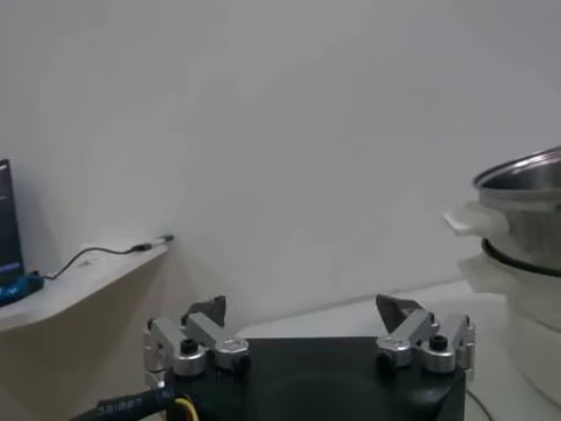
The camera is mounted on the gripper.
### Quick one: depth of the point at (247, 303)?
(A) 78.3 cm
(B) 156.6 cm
(A)

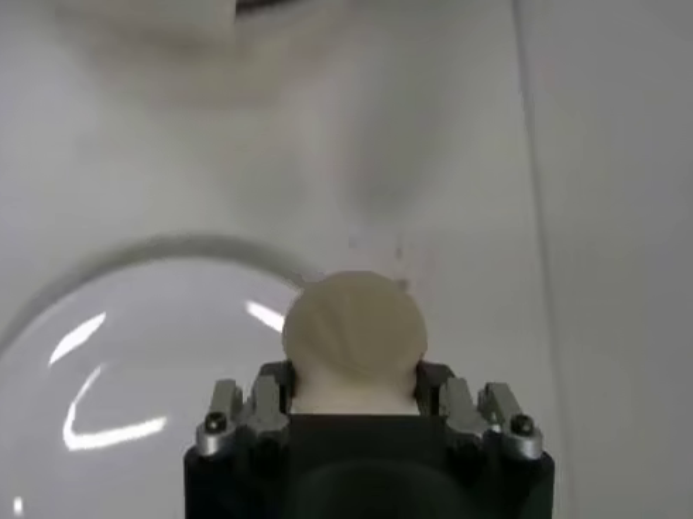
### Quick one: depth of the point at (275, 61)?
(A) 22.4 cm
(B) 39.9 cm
(B)

